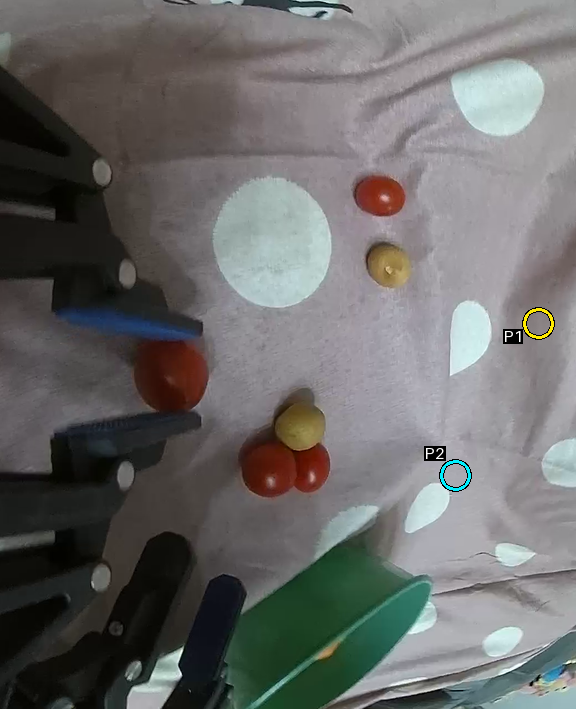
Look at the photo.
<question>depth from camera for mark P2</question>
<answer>0.328 meters</answer>
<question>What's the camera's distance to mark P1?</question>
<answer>0.220 meters</answer>
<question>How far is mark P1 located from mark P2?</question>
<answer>0.193 meters</answer>
